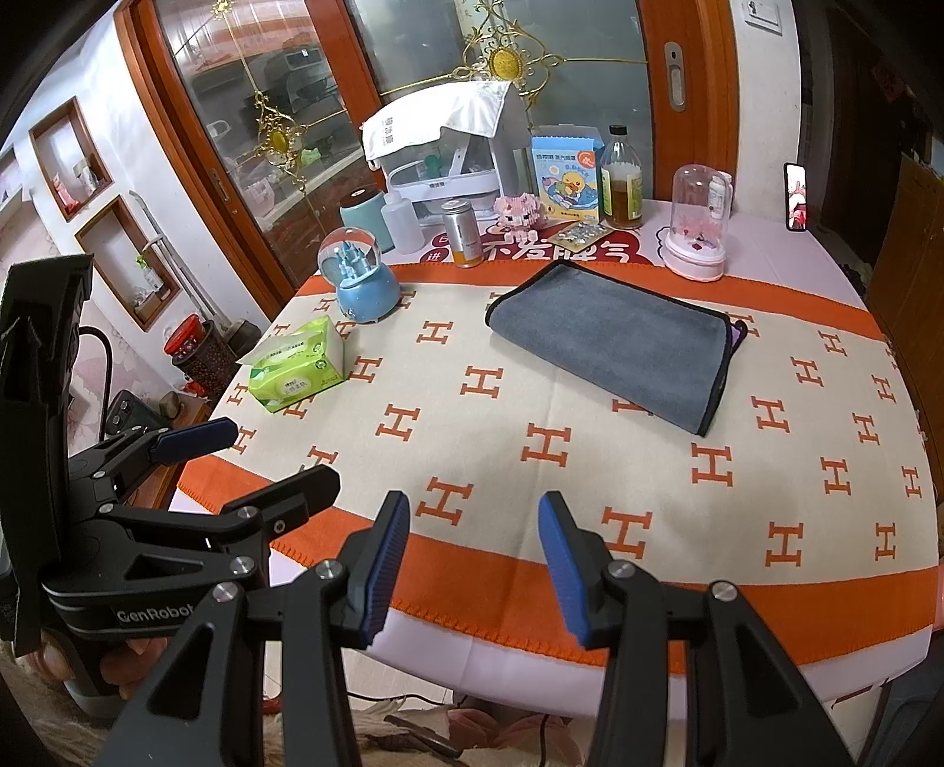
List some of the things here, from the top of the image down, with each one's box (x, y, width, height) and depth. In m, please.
- white towel: [362, 81, 168, 87]; 0.475 m
- brown liquid bottle: [601, 124, 41, 104]; 0.486 m
- blue duck box: [531, 124, 73, 99]; 0.524 m
- pink glass dome lamp: [663, 165, 70, 117]; 0.430 m
- white plastic bottle: [708, 171, 25, 49]; 0.341 m
- white plastic bottle: [381, 191, 44, 63]; 0.612 m
- pink figurine: [494, 193, 48, 52]; 0.569 m
- silver beverage can: [441, 199, 43, 68]; 0.538 m
- blue snow globe: [318, 227, 82, 96]; 0.492 m
- gray cloth: [486, 261, 251, 175]; 0.373 m
- green tissue pack: [238, 314, 105, 98]; 0.443 m
- red plastic container: [164, 314, 41, 44]; 1.134 m

